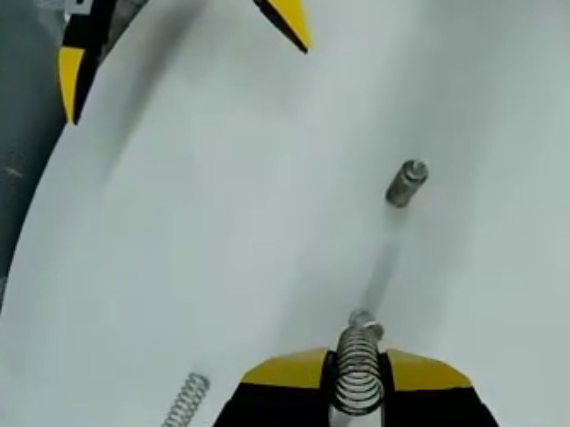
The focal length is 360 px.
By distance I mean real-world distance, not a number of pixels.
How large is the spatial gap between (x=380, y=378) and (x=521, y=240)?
0.19 meters

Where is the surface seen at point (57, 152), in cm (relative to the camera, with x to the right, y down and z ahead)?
(-21.1, -5.1, 27.9)

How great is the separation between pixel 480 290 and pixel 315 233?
0.12 meters

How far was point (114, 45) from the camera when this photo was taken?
0.31 m

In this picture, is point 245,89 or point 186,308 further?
point 245,89

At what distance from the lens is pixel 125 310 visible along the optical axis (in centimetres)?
24.0

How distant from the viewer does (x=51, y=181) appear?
0.27 m

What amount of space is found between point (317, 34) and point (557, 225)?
24.9cm

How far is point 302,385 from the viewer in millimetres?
88

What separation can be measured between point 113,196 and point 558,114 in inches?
14.81

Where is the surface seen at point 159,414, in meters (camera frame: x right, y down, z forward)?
(-0.096, 0.143, 0.221)

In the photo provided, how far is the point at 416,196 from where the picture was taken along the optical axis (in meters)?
0.23

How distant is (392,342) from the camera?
21.6 centimetres

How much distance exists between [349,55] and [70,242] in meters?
0.27

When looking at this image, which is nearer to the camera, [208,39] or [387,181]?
[387,181]

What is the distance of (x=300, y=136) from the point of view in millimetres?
254

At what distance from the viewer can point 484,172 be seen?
0.23 meters

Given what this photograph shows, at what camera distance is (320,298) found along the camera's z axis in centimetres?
22.8

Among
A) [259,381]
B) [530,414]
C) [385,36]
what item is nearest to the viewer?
[259,381]

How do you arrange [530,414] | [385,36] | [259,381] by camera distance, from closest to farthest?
[259,381] < [530,414] < [385,36]

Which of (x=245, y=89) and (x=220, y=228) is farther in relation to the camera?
(x=245, y=89)

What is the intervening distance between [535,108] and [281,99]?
212mm

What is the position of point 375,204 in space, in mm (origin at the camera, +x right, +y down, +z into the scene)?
(60, -6, 237)
